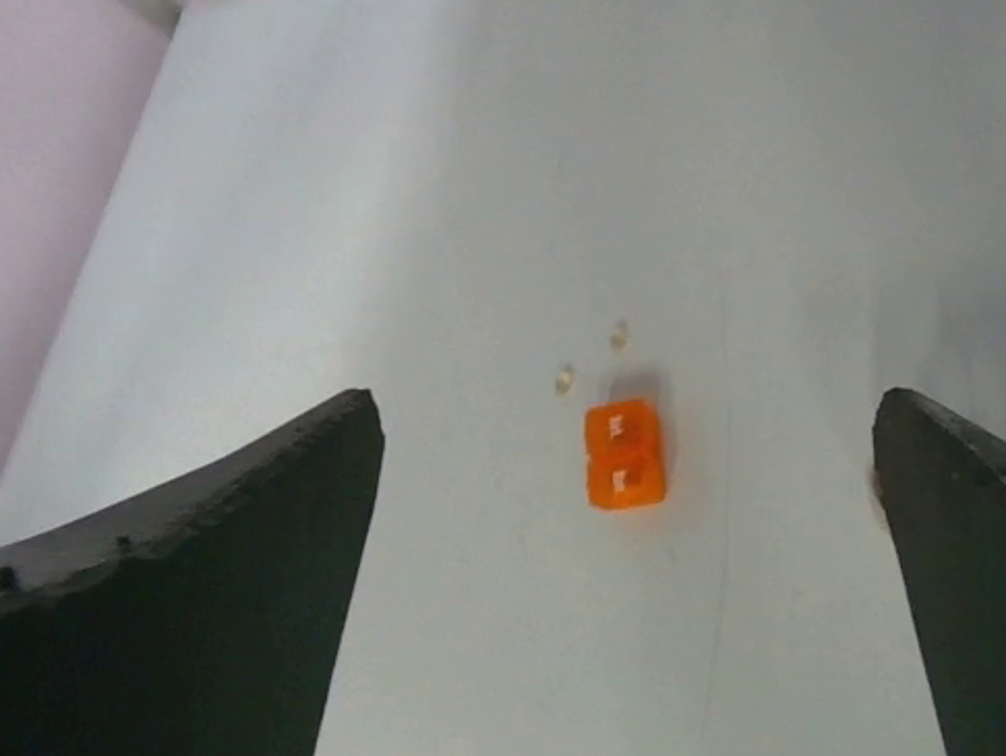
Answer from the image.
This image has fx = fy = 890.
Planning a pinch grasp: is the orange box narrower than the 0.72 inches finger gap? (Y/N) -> N.
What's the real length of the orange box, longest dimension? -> 2.3 inches.
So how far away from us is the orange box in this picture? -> 19.4 inches.
